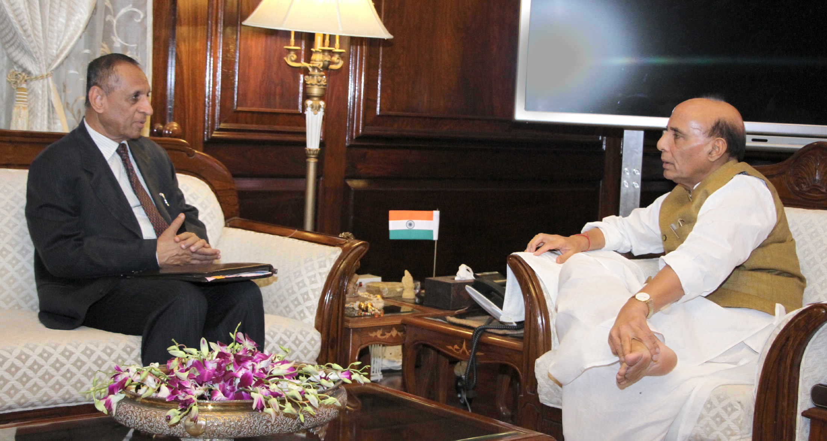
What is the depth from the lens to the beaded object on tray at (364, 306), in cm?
266.0
